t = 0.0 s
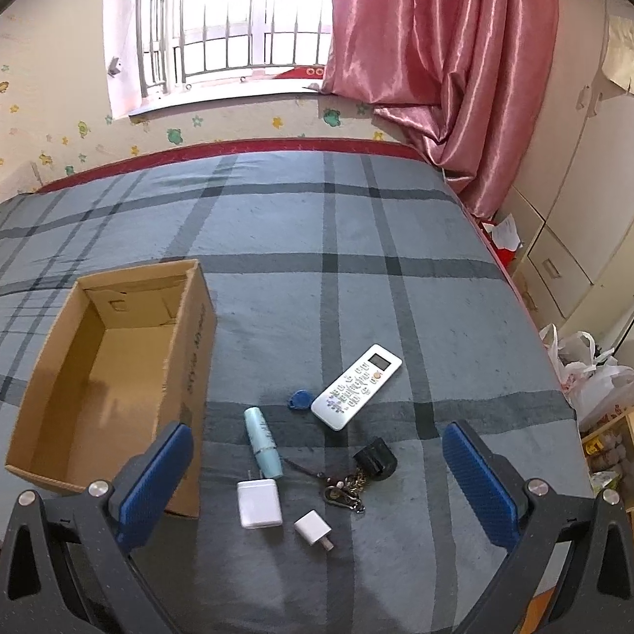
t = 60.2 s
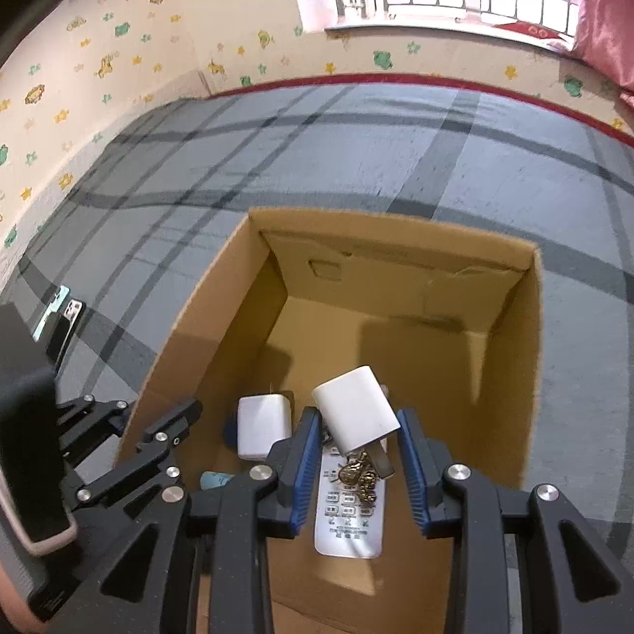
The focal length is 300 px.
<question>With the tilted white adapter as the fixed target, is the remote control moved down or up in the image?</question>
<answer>Up.</answer>
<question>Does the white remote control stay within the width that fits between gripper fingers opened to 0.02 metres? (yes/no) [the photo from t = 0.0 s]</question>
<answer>No.</answer>
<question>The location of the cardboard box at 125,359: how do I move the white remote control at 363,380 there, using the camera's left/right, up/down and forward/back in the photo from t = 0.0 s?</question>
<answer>Left: 0.353 metres, up: 0.019 metres, forward: 0.017 metres.</answer>
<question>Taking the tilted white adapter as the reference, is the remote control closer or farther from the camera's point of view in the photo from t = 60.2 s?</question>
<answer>Farther.</answer>
